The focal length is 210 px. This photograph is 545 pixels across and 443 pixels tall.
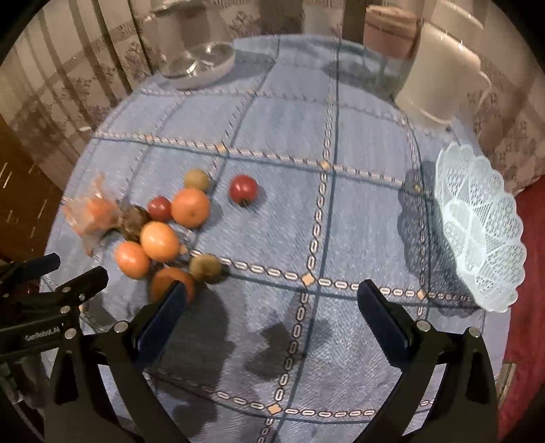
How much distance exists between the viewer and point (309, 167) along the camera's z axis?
22.3 centimetres

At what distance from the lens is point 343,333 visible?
15.6 centimetres

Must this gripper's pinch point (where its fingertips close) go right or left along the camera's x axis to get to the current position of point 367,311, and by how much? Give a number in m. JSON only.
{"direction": "right", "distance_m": 0.049}

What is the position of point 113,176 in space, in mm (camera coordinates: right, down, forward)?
(-203, -61, 211)

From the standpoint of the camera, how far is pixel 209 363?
0.142 meters

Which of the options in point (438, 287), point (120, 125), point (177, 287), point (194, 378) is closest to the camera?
point (177, 287)

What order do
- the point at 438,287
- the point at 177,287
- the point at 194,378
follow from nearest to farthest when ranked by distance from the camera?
the point at 177,287 < the point at 194,378 < the point at 438,287

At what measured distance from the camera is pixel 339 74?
12.05 inches

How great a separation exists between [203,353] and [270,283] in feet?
0.282

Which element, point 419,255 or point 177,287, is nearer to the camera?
point 177,287

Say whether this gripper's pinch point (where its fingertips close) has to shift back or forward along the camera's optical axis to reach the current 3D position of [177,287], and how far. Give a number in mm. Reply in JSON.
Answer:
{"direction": "back", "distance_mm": 35}

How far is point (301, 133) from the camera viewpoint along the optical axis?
0.793 feet

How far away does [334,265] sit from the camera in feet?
0.601

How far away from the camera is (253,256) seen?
18.3 cm

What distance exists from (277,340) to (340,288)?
0.235 ft

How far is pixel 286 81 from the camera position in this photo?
28.3 cm

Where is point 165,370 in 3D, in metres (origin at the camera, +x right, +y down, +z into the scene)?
(-0.093, 0.130, 0.133)

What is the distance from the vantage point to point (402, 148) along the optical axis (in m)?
0.244

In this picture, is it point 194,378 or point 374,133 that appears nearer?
point 194,378

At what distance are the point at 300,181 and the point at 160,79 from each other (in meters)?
0.329

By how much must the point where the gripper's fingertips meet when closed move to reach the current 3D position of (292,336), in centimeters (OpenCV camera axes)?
(1.8, 5.7, 2.6)

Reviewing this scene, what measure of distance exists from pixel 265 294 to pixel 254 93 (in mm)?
270

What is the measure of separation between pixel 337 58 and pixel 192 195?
0.439 m

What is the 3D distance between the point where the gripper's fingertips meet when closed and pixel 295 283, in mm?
53

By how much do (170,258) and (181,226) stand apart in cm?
4.2

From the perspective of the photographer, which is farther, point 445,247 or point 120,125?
point 120,125

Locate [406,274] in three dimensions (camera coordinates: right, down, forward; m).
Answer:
(0.141, 0.053, 0.179)
